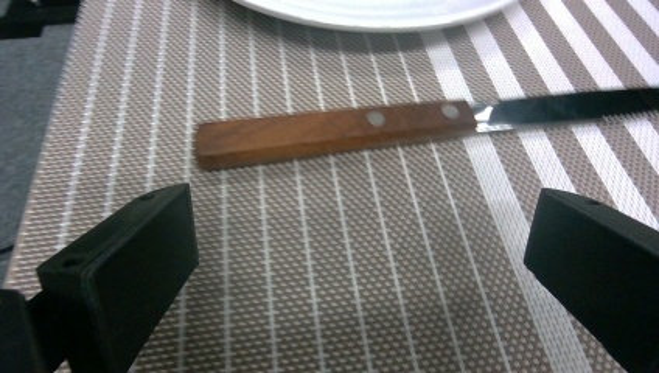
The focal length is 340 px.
**Question:** What's the physical length of the wooden handle in meters? Format: JSON
**Answer:** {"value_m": 0.100}

**Question:** Do you know how wide the wooden handle is in meters? Format: JSON
**Answer:** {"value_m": 0.014}

